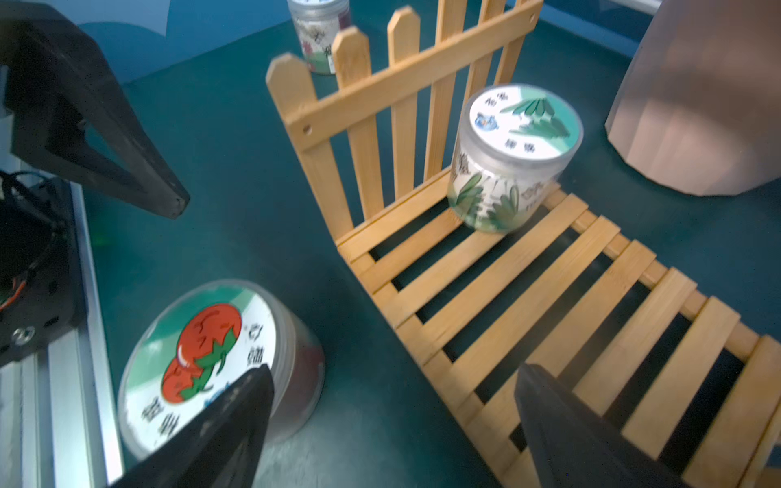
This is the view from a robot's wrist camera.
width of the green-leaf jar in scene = 78 millimeters
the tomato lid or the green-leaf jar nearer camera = the tomato lid
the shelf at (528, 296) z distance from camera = 227 millimeters
